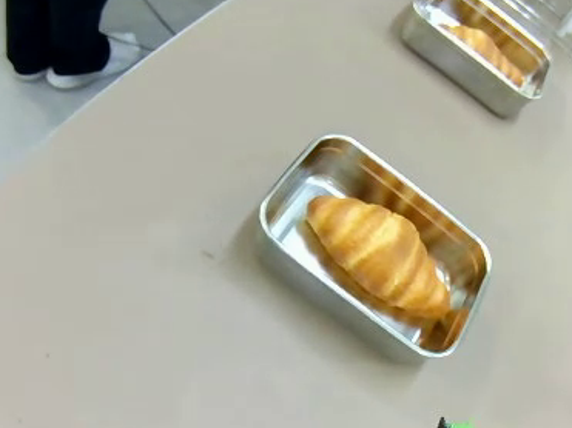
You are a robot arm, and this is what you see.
### How far away does the golden croissant-like bread at (375,245) sit from the point where this was shot? A rough figure will do. Reply in plain English.
Estimated at 44 cm.

### Find the depth of the container at (335,165). A rough figure will do. Reply in plain English.
I'd estimate 47 cm.

### which is larger the golden croissant-like bread at (375,245) or the container at (335,165)
Reply in plain English.
That's the container.

